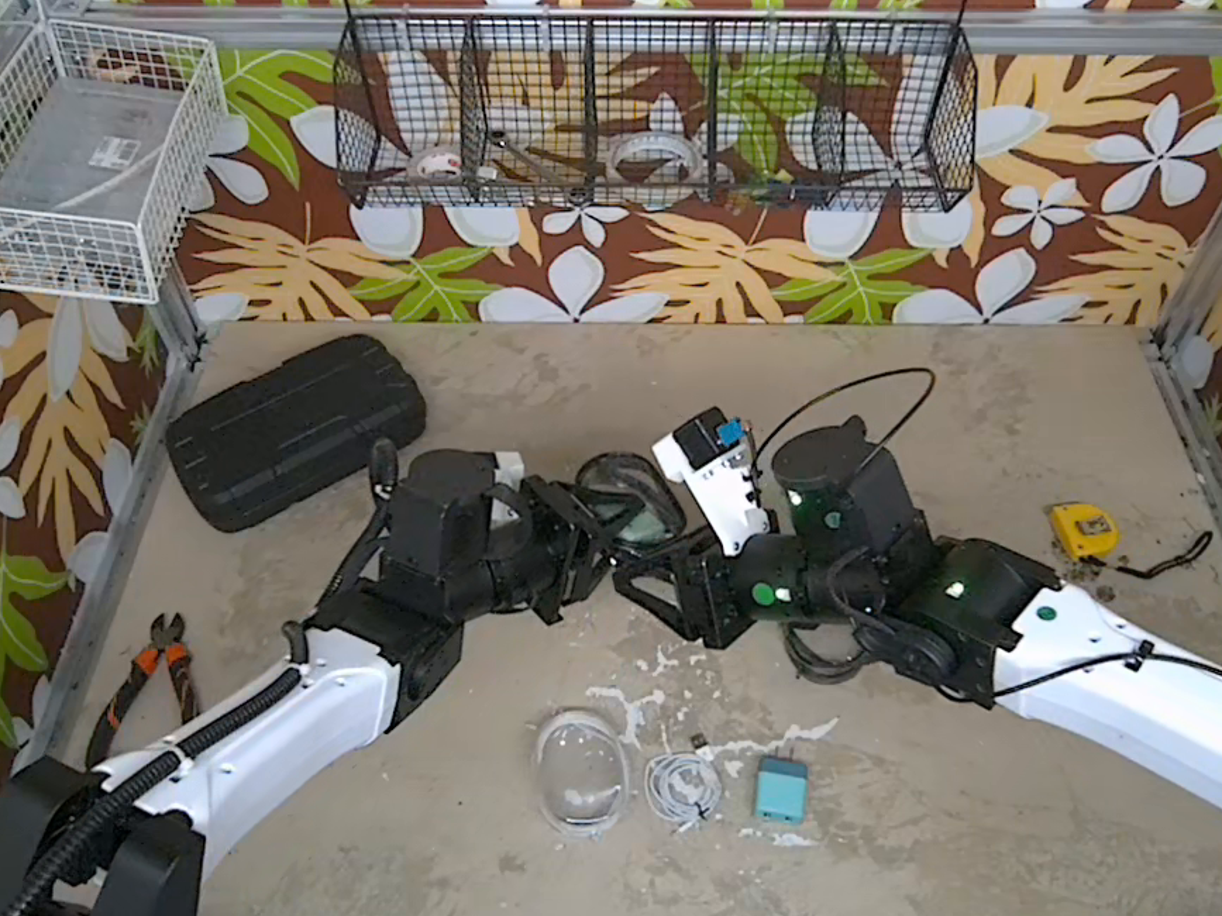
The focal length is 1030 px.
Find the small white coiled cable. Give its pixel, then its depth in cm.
(687, 788), 89.1 cm
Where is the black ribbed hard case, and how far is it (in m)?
(350, 399), 1.098 m
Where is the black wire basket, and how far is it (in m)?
(475, 95), 0.985 m
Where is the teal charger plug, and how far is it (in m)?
(782, 788), 0.873 m
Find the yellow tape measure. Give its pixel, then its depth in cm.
(1085, 533), 103.1 cm
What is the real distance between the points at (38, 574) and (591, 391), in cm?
58.5
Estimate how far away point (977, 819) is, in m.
0.878
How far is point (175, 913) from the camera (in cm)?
43.6
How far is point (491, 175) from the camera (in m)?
0.892
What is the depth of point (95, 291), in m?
0.820
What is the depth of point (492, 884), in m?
0.845
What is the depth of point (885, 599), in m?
0.592
